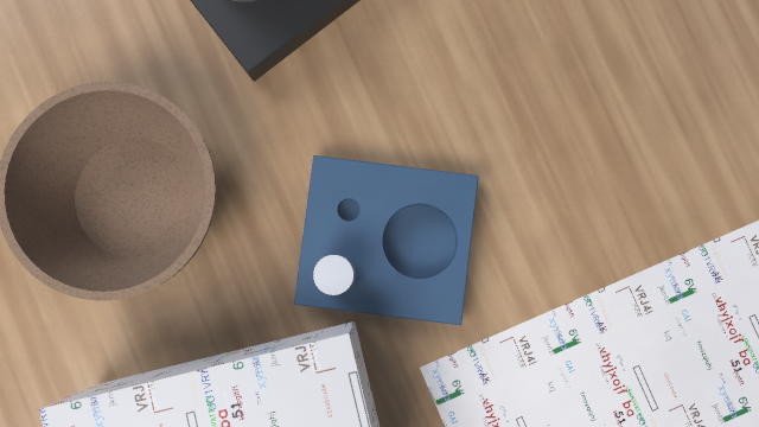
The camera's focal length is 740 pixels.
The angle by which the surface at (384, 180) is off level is 0 degrees.
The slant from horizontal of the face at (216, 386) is 0 degrees.
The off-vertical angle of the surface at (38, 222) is 22 degrees.
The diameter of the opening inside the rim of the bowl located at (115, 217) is 0.08 metres.
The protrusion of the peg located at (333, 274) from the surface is 0.02 metres.
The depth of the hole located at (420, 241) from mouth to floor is 0.01 metres.
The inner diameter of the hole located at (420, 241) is 0.03 metres.
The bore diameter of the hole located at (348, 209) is 0.01 metres.
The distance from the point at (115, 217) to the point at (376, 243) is 0.11 metres.
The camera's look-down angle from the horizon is 86 degrees.
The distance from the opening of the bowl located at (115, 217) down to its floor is 0.03 metres.
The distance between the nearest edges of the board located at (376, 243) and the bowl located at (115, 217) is 0.04 metres.
